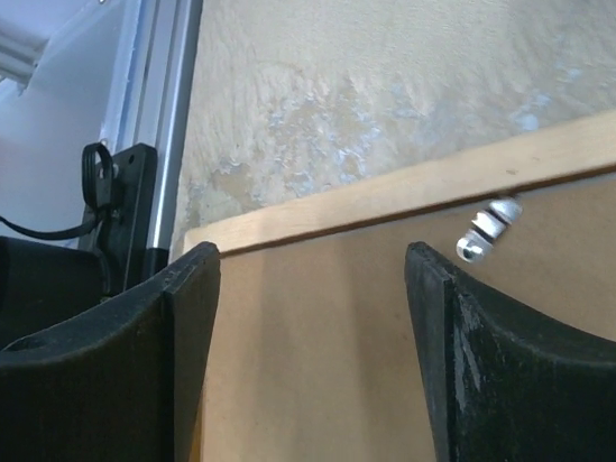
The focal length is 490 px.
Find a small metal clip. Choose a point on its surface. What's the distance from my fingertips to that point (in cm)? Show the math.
Where the fingertips would meet: pixel (312, 250), depth ≈ 15.0 cm
Small metal clip: pixel (495, 218), depth ≈ 14.8 cm
Ahead = object depth − fingertip depth = 14.8 − 15.0 = -0.2 cm
Right of the fingertips ≈ 5.6 cm
Down from the fingertips ≈ -1.0 cm
Straight-line distance = √(ahead² + right² + down²) = √((-0.2)² + 5.6² + (-1.0)²) = 5.7 cm
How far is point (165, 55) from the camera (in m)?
0.333
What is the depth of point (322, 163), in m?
0.212
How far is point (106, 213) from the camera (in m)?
0.292
